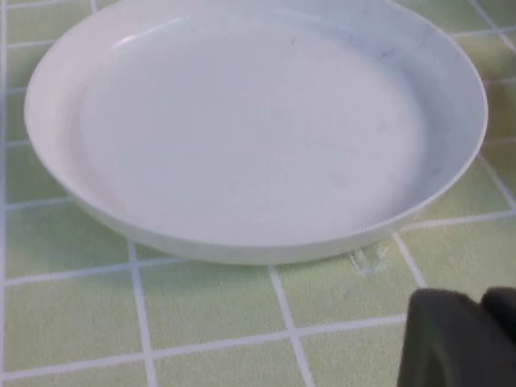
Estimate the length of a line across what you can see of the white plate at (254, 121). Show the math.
Physical size ~ 18.0 cm
Edge pixels: (26, 120), (486, 120)
Size in pixels = 486 - 26 = 460 px
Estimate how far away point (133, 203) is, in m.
0.31
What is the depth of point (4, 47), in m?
0.40
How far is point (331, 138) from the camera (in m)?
0.33
